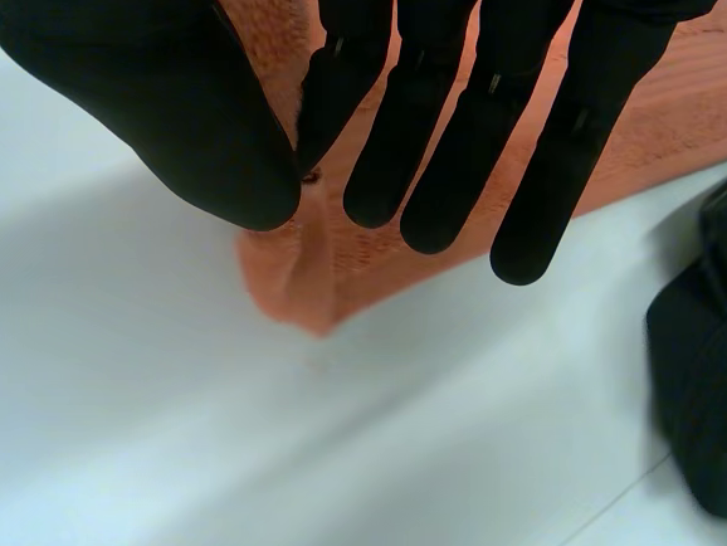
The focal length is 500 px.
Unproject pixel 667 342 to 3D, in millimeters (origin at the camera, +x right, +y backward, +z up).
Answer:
(161, -260, -37)

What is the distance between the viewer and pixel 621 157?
262mm

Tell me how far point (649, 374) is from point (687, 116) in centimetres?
14.8

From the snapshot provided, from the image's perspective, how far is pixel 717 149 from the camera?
0.931 ft

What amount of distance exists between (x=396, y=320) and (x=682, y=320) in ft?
0.512

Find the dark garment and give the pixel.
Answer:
(722,373)

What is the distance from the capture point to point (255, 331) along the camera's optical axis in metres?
0.196

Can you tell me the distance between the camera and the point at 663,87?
0.899ft

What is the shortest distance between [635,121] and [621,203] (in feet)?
0.165

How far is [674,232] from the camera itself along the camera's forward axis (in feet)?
0.879

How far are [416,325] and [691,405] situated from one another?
0.499ft

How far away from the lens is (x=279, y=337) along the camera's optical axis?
0.199m

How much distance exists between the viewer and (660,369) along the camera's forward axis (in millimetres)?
263

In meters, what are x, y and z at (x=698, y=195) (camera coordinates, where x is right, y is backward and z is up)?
(0.188, -0.274, 0.043)

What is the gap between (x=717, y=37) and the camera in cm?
29.0
